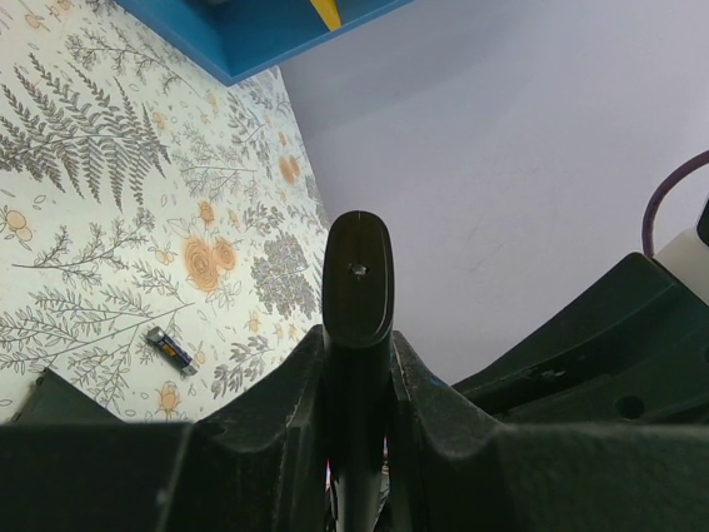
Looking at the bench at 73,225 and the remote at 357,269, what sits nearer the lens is the remote.
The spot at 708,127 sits 65 centimeters from the camera.
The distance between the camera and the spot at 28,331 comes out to 23 centimeters.
